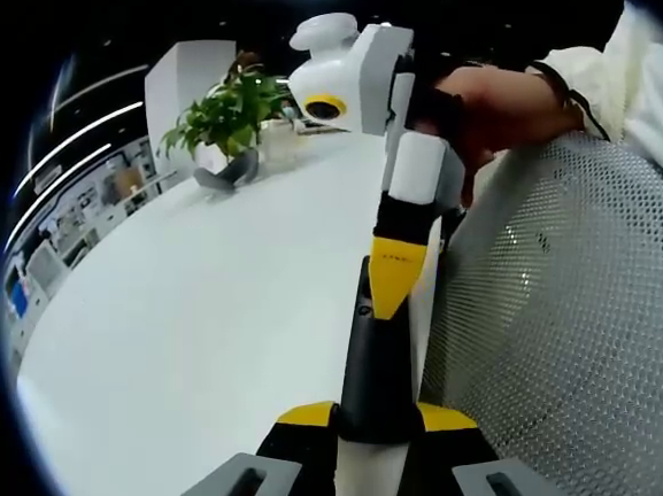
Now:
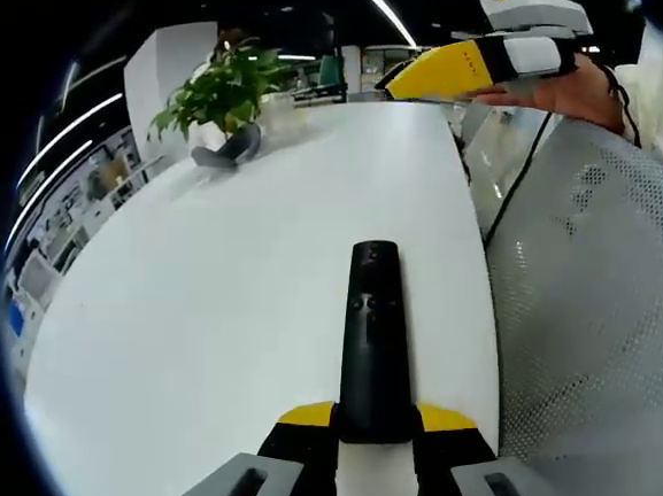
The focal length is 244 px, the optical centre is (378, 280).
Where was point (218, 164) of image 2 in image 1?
[218, 186]
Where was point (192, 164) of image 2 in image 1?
[195, 184]
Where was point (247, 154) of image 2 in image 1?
[245, 178]
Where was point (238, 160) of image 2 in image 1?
[237, 183]
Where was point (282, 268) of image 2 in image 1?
[246, 282]
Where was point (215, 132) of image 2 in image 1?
[218, 155]
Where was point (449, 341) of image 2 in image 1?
hidden
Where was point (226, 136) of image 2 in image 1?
[228, 159]
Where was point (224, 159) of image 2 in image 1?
[223, 181]
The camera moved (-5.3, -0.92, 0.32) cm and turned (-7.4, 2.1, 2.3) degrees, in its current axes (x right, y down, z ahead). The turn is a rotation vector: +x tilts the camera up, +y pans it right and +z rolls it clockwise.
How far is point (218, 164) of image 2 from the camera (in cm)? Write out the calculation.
In image 1: (218, 186)
Lens distortion: too large to triangulate
Depth by eye ≈ 36.8 cm
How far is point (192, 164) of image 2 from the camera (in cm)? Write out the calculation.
In image 1: (195, 184)
Lens distortion: too large to triangulate
Depth by eye ≈ 56.2 cm
